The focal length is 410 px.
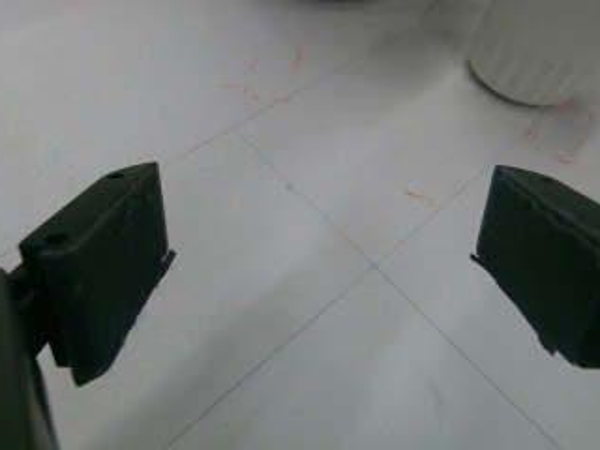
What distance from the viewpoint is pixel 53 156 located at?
0.571 feet

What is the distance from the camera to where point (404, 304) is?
0.155 metres

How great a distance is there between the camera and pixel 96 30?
21.9 centimetres

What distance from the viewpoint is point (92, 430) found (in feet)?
0.405

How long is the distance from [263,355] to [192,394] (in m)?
0.026

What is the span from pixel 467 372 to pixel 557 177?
0.363ft

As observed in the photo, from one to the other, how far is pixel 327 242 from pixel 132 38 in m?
0.157

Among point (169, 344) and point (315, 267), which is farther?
point (315, 267)

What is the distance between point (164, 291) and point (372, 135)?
4.69 inches

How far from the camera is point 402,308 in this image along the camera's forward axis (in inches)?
6.05

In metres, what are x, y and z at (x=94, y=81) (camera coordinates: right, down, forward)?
(-0.101, -0.071, 0.199)

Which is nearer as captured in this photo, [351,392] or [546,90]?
[351,392]

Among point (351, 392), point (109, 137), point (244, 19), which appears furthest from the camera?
point (244, 19)

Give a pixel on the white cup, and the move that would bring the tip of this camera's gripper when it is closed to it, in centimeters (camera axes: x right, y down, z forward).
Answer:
[550,47], offset (10.9, -7.6, 7.6)

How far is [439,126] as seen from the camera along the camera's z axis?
0.205m

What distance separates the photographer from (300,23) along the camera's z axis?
0.779ft

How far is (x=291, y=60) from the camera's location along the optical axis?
0.220 meters

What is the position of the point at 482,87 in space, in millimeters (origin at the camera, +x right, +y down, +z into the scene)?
(101, -76, 224)
